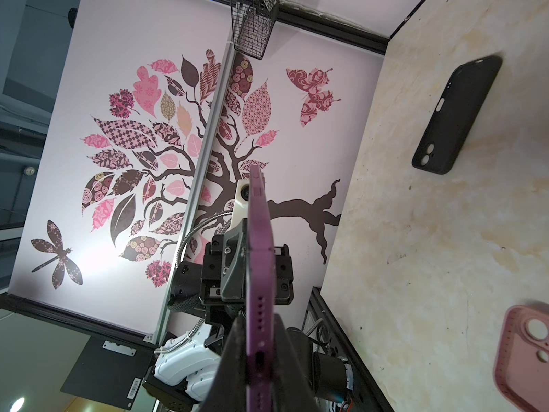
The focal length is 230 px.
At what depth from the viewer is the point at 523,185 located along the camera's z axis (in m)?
0.247

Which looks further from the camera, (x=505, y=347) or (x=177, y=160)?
(x=177, y=160)

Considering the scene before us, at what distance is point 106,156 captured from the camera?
68.1 cm

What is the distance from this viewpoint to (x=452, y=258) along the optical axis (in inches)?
11.94

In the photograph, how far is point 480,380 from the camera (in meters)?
0.243

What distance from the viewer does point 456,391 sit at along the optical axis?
10.32 inches

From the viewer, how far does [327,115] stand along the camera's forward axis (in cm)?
73.5

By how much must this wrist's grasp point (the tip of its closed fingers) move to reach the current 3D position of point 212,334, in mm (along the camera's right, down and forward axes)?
(-90, 141, 267)

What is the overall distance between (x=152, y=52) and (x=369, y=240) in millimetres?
795

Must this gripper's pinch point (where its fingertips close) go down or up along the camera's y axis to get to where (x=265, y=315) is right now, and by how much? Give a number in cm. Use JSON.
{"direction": "up", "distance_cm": 1.7}

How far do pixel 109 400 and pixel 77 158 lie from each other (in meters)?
0.731

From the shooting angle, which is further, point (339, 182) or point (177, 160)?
point (339, 182)

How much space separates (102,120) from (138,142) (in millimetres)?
130

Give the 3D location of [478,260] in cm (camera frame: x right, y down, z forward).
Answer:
(22.1, 5.5, 27.2)

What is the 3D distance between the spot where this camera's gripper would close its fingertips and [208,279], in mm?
175

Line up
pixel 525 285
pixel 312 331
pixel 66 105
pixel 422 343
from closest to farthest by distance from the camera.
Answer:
1. pixel 525 285
2. pixel 422 343
3. pixel 312 331
4. pixel 66 105

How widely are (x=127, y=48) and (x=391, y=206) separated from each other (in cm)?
84.6

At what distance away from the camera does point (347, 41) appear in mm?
718

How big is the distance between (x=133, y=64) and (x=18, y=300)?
77.2 cm

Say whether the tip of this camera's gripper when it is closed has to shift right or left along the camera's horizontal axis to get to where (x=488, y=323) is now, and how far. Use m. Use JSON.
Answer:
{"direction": "right", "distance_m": 0.217}

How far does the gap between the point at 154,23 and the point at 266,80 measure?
385mm

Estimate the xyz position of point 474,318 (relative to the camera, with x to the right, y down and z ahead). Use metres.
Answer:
(0.206, 0.109, 0.262)

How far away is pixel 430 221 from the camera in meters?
0.351

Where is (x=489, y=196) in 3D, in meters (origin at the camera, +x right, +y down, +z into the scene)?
(0.238, -0.010, 0.276)

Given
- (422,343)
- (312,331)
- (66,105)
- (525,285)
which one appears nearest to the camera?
(525,285)

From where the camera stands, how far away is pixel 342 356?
0.467 metres
